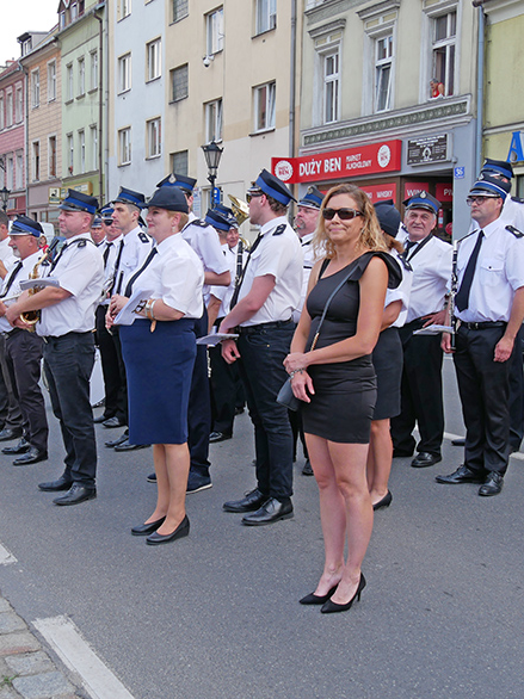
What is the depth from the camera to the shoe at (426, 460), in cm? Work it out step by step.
Opposite edges: (412, 459), (441, 459)
Real size across the view ≈ 20.2 cm
Apparent size = 441 - 412 = 29 px
Focal length ≈ 1020 px
Distance from the camera = focal length * real size / apparent size = 1020 * 20.2 / 29 = 710.5 cm
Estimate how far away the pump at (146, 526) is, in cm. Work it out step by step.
Opposite edges: (131, 532), (164, 520)
Real size across the view ≈ 18.5 cm
Apparent size = sqrt((164 - 131)^2 + (532 - 520)^2) = 35 px
Distance from the camera = focal length * real size / apparent size = 1020 * 18.5 / 35 = 539.1 cm
